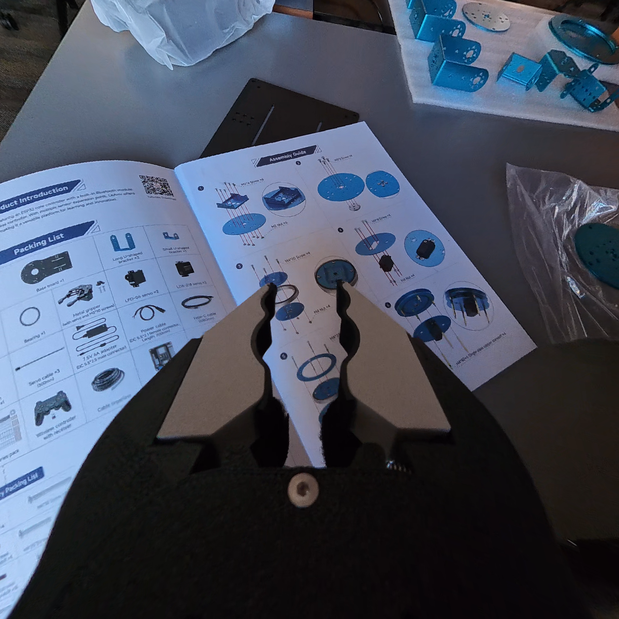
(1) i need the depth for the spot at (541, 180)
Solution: 26.4 centimeters
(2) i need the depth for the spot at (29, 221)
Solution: 17.6 centimeters
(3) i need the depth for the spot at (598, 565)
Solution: 17.0 centimeters
